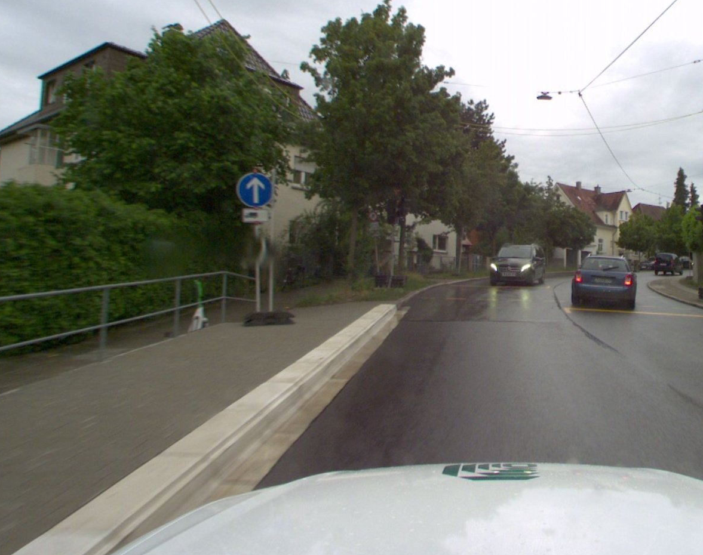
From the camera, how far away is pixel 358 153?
14.8m

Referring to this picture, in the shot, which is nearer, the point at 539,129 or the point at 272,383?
the point at 272,383

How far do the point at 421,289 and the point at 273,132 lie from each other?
21.9ft

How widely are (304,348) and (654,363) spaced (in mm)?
4572

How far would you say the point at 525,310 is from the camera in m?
13.3

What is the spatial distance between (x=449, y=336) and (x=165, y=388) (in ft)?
16.5

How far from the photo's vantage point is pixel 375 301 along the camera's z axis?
14.5 metres

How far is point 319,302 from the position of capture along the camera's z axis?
50.9 feet

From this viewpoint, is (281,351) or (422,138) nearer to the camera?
(281,351)

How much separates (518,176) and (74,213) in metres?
29.9

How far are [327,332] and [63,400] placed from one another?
13.4ft

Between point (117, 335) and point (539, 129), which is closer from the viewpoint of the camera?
point (117, 335)

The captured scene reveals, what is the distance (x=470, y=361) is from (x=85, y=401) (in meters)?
4.26

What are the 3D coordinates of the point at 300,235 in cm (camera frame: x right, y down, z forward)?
(-192, -180, 2562)

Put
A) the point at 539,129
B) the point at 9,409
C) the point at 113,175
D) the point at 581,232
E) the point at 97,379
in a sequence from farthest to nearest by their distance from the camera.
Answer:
the point at 581,232 → the point at 539,129 → the point at 113,175 → the point at 97,379 → the point at 9,409

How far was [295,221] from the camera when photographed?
1022 inches

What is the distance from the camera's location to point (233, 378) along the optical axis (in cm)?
621

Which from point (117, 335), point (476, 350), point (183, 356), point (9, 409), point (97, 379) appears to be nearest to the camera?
point (9, 409)

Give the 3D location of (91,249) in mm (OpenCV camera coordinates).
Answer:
(-4154, -497, 10921)

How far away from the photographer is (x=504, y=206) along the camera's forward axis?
36.2 metres

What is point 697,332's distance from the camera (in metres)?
9.72

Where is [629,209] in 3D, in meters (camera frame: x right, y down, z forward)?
(35.36, -8.41, 67.81)

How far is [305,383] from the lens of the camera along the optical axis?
244 inches
